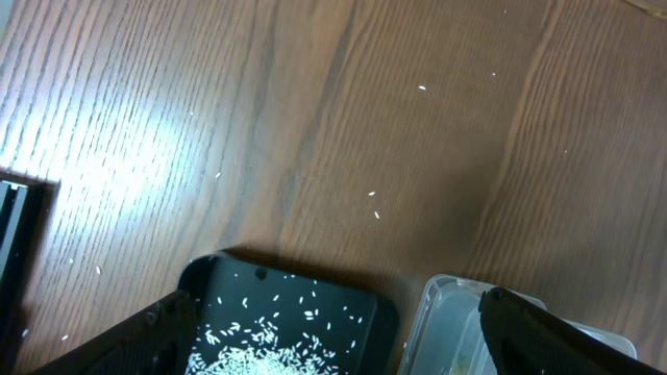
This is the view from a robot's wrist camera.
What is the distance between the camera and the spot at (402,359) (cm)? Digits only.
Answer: 34.3
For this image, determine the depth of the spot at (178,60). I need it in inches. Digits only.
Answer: 11.5
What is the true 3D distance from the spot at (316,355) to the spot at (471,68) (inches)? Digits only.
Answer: 12.7
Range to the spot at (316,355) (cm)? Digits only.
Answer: 32.4
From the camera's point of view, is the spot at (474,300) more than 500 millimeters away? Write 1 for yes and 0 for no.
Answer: 0
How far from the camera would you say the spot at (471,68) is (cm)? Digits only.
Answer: 33.9
